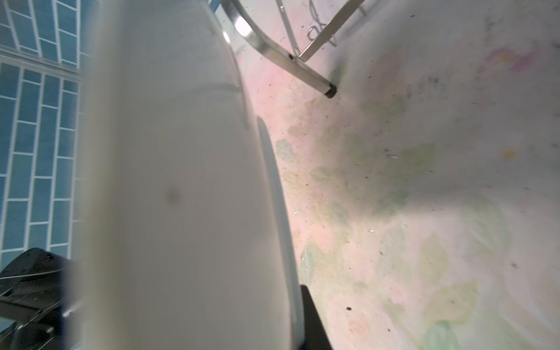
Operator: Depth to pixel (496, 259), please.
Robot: about 0.153 meters
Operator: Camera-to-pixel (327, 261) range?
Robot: about 0.258 meters
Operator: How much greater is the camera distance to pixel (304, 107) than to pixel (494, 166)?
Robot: about 0.138 meters
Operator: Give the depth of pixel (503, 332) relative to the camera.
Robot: about 0.150 meters
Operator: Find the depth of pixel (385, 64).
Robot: about 0.215 meters
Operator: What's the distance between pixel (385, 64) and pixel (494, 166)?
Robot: about 0.135 meters
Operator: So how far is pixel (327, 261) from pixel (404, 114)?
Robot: about 0.183 meters
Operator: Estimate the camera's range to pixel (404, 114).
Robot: about 0.200 meters
